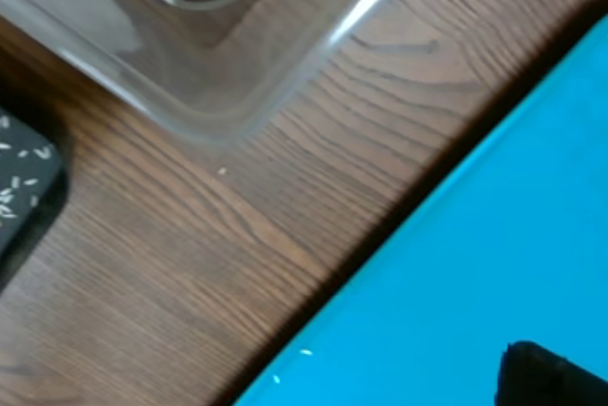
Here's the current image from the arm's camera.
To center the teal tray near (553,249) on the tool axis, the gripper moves 173 mm to the right and 99 mm down.
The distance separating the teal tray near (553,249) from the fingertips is 267 mm.
